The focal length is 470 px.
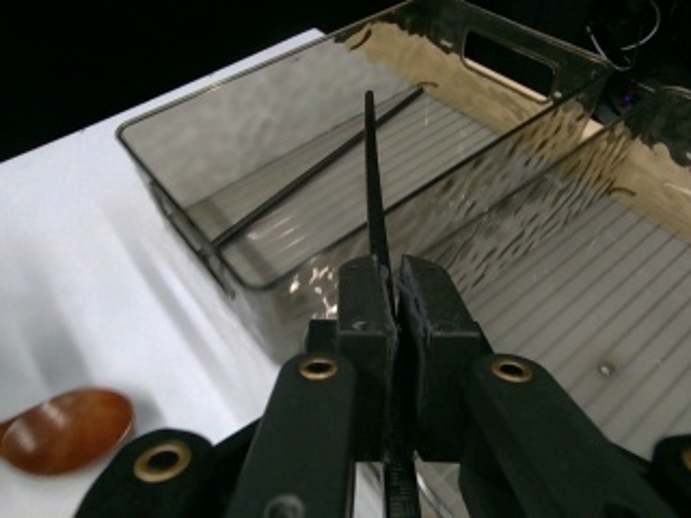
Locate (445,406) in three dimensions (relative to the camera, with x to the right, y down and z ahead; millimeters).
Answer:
(16, 23, 74)

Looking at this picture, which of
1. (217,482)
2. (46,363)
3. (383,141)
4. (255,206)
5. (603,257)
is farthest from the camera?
(383,141)

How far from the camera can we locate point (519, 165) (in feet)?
0.899

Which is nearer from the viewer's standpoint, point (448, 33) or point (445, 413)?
point (445, 413)

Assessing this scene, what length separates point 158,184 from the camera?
0.764 ft

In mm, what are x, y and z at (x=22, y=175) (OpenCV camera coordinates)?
(-252, -65, 361)

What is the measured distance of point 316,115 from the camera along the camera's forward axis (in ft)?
1.168

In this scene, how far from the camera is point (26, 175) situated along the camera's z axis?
0.361 m

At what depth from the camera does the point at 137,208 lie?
0.334 meters

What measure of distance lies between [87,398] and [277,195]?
0.171 meters

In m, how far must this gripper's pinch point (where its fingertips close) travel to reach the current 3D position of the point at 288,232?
0.204

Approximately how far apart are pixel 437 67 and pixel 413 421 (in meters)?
0.369

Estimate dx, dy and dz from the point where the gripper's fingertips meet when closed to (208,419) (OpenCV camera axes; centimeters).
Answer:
(-7.7, 7.4, 12.3)

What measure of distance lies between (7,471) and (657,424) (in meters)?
0.312

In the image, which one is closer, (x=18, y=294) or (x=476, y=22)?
(x=18, y=294)

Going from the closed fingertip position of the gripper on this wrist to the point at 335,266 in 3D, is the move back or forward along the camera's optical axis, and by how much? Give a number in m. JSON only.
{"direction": "forward", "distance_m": 0.094}

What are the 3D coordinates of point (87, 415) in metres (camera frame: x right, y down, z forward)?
(-0.126, 0.077, 0.227)

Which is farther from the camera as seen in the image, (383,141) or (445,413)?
(383,141)

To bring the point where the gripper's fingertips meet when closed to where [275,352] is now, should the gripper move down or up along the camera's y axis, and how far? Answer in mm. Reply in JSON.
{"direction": "down", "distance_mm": 41}

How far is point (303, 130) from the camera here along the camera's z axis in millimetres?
356

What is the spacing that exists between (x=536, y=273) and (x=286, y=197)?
0.171 metres

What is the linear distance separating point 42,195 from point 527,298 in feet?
1.139

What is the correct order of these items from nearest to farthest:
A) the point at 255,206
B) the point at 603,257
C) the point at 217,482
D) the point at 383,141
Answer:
the point at 217,482 → the point at 603,257 → the point at 255,206 → the point at 383,141

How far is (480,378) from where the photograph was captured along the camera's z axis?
6.6 centimetres

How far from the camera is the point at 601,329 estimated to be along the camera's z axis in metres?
0.253

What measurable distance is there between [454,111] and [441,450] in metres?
0.348

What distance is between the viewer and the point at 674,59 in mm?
1427
